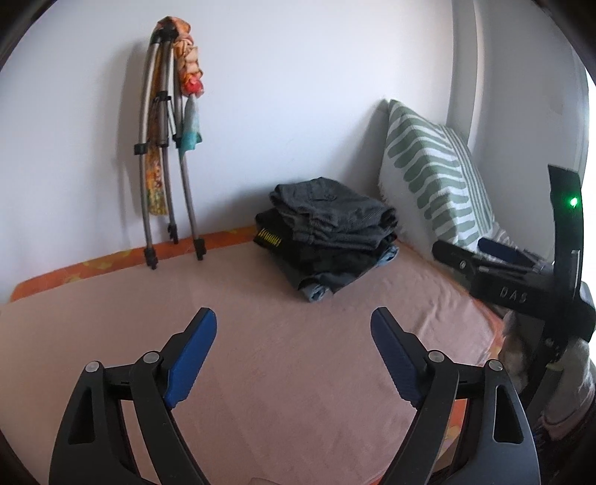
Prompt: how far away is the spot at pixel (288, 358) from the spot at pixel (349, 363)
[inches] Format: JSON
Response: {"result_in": 3.4}

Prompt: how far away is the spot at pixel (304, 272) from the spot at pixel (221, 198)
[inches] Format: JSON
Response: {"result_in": 11.5}

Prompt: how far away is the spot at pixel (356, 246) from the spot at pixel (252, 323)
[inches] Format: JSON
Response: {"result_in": 8.4}

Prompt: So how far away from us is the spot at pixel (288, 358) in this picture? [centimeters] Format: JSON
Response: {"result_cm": 28.7}

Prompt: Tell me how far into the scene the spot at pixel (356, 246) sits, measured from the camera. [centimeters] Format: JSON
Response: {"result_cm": 38.5}

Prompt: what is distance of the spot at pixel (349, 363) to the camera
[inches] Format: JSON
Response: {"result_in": 11.2}

